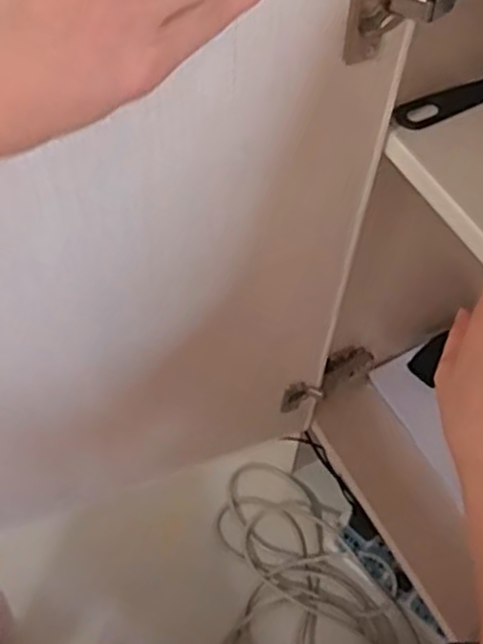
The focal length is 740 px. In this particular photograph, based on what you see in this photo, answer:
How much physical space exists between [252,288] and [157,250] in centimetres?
10.9

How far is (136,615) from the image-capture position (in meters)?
0.944

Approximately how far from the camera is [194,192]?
0.472 m

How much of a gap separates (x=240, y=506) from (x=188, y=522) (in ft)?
0.244

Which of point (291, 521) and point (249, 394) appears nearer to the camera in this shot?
point (249, 394)

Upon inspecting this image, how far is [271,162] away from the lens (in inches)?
18.52

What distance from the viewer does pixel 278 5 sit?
1.221 ft

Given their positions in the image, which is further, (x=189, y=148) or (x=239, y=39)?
(x=189, y=148)

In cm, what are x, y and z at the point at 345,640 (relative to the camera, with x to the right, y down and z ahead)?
(13.1, 40.2, 92.2)

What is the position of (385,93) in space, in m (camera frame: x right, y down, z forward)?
(0.088, -0.139, 0.449)

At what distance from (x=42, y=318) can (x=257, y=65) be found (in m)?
0.246

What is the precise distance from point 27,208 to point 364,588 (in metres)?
0.726

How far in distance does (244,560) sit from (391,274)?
0.454 metres

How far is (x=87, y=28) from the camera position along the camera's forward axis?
0.913ft

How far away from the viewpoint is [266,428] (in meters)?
0.824

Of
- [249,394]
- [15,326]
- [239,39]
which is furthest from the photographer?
[249,394]

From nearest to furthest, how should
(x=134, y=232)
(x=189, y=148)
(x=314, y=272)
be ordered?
(x=189, y=148)
(x=134, y=232)
(x=314, y=272)

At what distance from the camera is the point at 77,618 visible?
3.095ft

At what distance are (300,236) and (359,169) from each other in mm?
71

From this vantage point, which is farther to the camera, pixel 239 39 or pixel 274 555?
pixel 274 555

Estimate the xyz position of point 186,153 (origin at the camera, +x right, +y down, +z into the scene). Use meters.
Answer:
(-0.033, -0.100, 0.439)

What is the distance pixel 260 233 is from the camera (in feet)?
1.732

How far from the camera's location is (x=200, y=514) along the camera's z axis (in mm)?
1014
